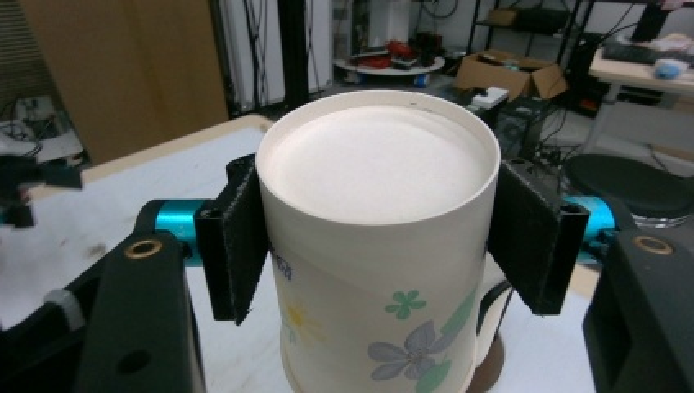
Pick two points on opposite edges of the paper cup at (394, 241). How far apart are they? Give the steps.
Actual size ~ 5.2 cm
Edge pixels: (270, 241), (486, 241)
Size in the image = 486 - 270 = 216 px
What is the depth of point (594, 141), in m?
1.505
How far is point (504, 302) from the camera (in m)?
0.262
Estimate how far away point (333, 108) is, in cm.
10.5
